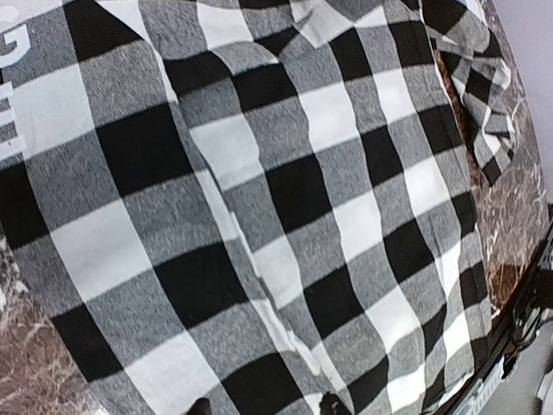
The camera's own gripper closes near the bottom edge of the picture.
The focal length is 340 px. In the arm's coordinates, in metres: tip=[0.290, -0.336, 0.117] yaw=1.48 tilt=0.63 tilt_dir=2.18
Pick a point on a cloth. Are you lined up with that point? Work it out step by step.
Cloth: at (226, 166)
Spot straight below the gripper: (184, 331)
Error right in the image ≈ 0.028 m
Error up in the image ≈ 0.085 m
Image right, in the arm's axes = (cos(yaw), sin(yaw)) = (cos(1.48), sin(1.48)) = (0.091, 0.996)
Image up, in the arm's axes = (-sin(yaw), cos(yaw)) = (-0.996, 0.091)
Move = error right × image right + error up × image up = 0.028 × (0.091, 0.996) + 0.085 × (-0.996, 0.091) = (-0.082, 0.036) m
New position = tip + move = (0.290, -0.336) + (-0.082, 0.036) = (0.208, -0.300) m
Distance to move = √((-0.082)² + 0.036²) = 0.090 m
Lined up (within 0.02 m)? 0.090 ≥ 0.02, so no
